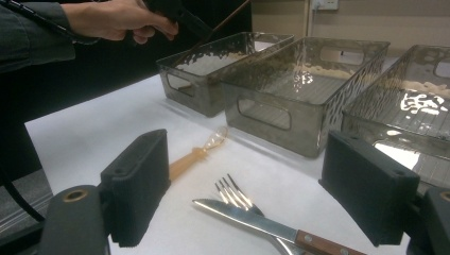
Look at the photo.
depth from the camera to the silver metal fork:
25.6cm
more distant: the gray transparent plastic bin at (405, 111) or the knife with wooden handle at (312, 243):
the gray transparent plastic bin
